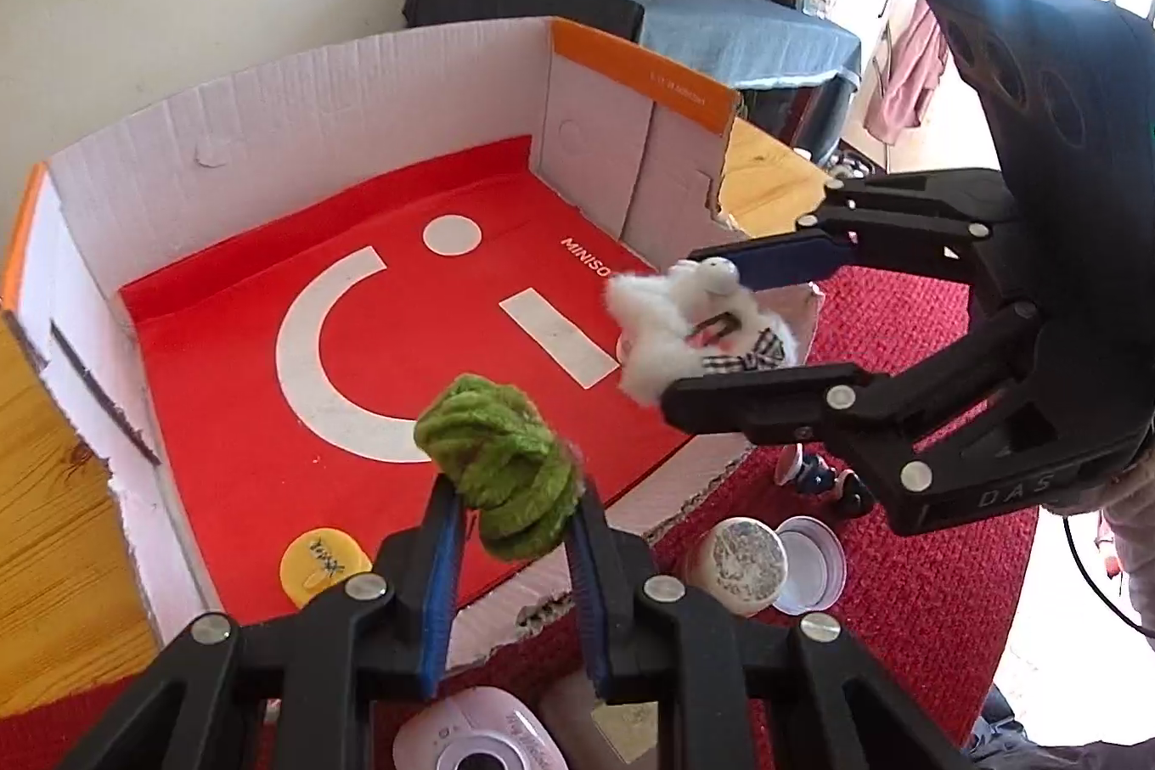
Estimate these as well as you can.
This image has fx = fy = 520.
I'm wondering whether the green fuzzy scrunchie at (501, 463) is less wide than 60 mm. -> yep
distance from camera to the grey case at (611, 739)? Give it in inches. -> about 4.9 in
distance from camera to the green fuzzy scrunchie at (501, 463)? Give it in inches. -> about 4.0 in
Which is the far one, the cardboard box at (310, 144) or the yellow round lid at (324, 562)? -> the cardboard box
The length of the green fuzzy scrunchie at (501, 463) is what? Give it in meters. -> about 0.041 m
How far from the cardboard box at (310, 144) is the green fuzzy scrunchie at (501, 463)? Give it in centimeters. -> about 20.5 cm
